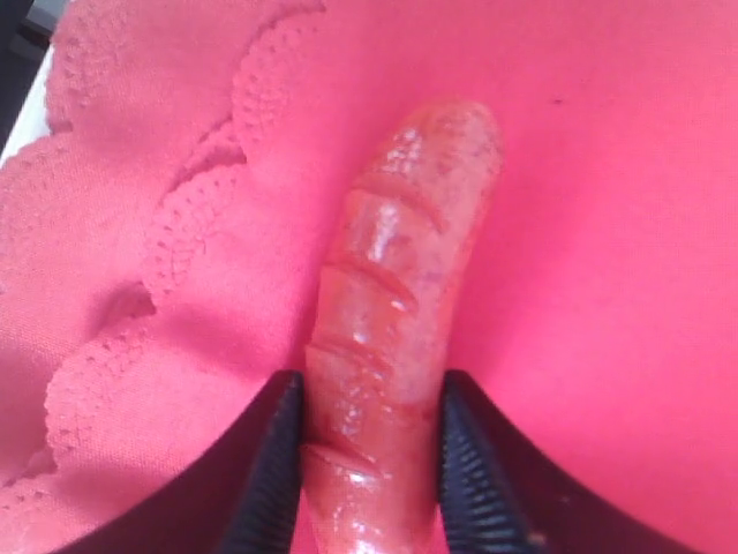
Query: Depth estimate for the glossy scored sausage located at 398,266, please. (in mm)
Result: Roughly 103mm.
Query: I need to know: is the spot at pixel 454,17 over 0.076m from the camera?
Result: Yes.
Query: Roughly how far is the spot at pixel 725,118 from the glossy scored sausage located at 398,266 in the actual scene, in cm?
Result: It comes to 8.6cm.
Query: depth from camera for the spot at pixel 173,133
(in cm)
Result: The spot at pixel 173,133 sits about 11.9cm away.
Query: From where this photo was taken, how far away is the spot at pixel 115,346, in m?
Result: I'd say 0.119m.
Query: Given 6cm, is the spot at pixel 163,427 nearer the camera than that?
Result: No.
